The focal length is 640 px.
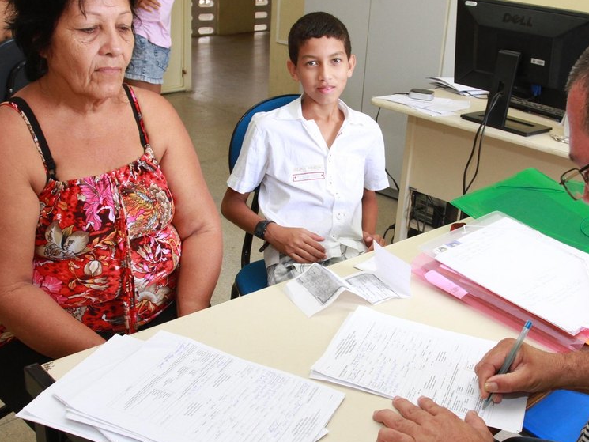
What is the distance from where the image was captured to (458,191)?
2675 mm

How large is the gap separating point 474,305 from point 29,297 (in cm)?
90

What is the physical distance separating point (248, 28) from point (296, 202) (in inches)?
294

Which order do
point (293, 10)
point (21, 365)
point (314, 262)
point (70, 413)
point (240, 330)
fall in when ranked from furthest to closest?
1. point (293, 10)
2. point (314, 262)
3. point (21, 365)
4. point (240, 330)
5. point (70, 413)

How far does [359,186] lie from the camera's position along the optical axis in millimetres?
1936

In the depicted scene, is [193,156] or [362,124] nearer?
[193,156]

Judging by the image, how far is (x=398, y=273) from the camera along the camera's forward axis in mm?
1334

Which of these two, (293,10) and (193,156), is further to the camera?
(293,10)

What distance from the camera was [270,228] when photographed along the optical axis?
1.81 meters

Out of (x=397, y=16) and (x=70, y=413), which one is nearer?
(x=70, y=413)

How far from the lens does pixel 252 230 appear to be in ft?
6.12

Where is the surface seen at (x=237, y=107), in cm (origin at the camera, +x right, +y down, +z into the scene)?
(-48, -97, 552)

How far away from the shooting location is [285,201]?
1.88 metres

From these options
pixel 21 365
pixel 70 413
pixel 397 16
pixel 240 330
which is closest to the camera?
pixel 70 413

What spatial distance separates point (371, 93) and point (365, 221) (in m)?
2.02

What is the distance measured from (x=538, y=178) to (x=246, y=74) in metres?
5.33

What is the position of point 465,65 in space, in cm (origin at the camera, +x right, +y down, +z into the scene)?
(69, -63, 254)

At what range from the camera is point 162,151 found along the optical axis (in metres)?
1.53

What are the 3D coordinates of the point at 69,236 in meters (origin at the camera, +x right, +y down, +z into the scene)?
(-0.46, 0.03, 1.37)

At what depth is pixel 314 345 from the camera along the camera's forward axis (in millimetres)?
1155

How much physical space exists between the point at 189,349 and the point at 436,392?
421mm

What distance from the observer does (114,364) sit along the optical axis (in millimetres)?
1053

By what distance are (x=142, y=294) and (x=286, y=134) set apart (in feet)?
2.09
